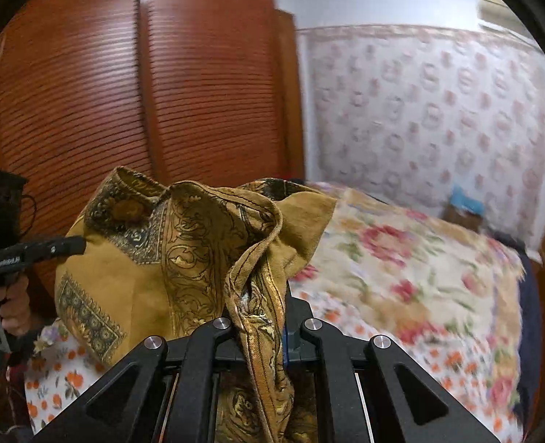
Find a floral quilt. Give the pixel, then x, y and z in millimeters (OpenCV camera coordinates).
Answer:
(398, 257), at (506, 143, 786)

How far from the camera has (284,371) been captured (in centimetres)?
7.1

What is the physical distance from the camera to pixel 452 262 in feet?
2.299

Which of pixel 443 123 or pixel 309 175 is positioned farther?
pixel 309 175

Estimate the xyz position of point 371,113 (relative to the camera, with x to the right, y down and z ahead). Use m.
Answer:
(0.836, -0.898, 1.592)

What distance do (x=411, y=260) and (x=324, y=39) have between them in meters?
1.953

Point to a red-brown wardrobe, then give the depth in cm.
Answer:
[107,101], 54.4 cm

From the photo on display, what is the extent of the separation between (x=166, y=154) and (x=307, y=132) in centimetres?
163.9

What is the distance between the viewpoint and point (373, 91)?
58.50 inches

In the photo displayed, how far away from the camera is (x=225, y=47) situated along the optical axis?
765 mm

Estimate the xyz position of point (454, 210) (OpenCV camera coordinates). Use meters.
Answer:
(1.328, -0.079, 1.231)

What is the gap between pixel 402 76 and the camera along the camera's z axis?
1258 mm

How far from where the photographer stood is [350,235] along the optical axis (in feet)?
3.114

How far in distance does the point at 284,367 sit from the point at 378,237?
3.203ft

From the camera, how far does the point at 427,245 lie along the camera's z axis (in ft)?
2.700

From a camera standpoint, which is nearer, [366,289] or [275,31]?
[366,289]

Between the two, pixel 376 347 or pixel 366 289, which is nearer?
pixel 376 347

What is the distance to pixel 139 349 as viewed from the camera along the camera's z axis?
0.060m

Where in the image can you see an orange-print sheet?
[453, 359]

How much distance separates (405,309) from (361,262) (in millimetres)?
270
